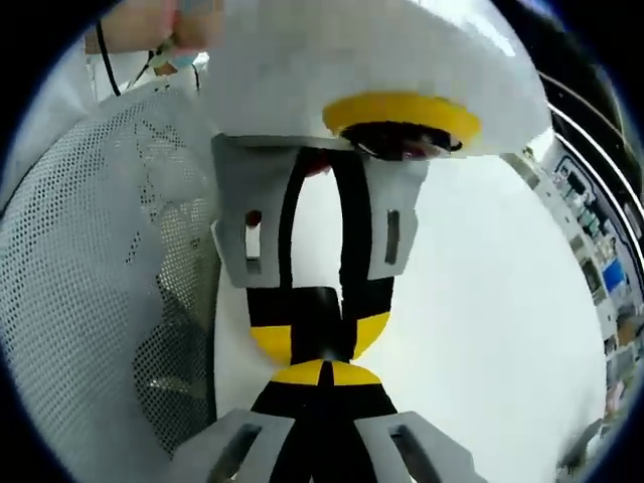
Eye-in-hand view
Operator: Pixel x=432, y=287 — depth? Measure in centimetres.
Robot: 19.2 centimetres
Operator: Pixel x=470, y=396 is how far from the camera? Measure in centimetres.
Robot: 12.8 centimetres
Operator: Identify whichever of pixel x=234, y=379 and pixel x=222, y=305 lies farther from the camera.
Robot: Pixel x=222, y=305
